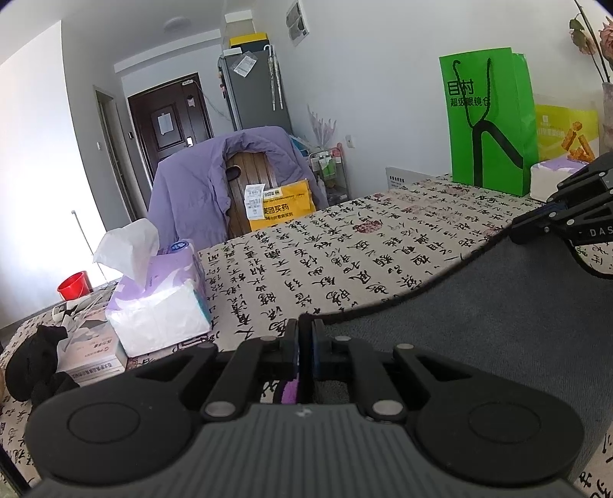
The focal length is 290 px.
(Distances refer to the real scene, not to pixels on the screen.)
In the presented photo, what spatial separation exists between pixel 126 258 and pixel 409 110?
50.54 inches

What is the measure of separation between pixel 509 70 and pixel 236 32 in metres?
3.640

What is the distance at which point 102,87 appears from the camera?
2407 millimetres

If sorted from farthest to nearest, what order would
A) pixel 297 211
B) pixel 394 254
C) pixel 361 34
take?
pixel 361 34 → pixel 297 211 → pixel 394 254

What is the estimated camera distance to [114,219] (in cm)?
240.6

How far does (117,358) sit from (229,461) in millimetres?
261

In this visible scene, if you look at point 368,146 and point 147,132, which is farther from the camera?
point 147,132

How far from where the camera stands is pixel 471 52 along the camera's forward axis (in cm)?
36.1

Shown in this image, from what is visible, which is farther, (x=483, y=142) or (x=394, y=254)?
(x=483, y=142)

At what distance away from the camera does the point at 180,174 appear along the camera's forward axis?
0.799 metres

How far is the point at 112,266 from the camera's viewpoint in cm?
22.3

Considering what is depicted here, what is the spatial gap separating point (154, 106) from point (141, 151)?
0.768 metres

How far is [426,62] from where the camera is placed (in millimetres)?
876

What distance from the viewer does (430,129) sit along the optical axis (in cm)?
105.8

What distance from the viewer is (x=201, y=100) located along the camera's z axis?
3.860 m

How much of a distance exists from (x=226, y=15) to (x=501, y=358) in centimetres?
402.8

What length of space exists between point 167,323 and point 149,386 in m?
0.213

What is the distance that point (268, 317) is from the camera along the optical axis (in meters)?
0.280

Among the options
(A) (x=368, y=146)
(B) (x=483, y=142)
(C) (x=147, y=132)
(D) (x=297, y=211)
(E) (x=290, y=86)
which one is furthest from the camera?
(C) (x=147, y=132)

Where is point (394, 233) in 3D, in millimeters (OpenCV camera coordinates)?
(124, -31, 387)

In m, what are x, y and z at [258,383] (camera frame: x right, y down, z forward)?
(-0.014, 0.037, 0.076)

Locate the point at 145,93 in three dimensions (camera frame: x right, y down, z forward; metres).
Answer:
(-2.513, -2.561, 3.474)

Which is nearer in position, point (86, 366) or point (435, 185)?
point (86, 366)
